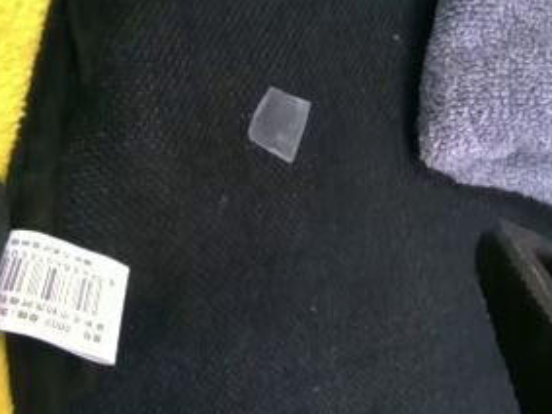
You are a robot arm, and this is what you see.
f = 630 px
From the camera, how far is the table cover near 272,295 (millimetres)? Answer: 158 millimetres
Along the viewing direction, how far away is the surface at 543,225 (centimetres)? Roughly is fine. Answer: 22 centimetres
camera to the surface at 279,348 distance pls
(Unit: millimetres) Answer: 158 millimetres
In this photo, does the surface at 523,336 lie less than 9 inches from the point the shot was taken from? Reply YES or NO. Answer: YES
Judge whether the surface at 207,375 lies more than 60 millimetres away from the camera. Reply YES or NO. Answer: YES
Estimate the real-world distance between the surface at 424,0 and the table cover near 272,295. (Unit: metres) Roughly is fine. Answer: 0.10 metres
